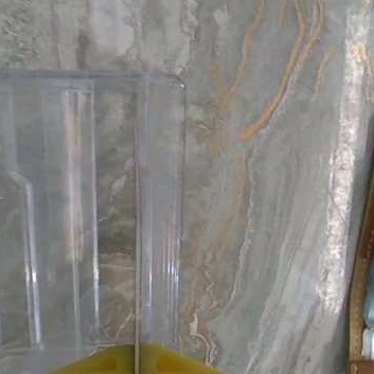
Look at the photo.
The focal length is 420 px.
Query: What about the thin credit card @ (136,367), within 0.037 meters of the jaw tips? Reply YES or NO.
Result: YES
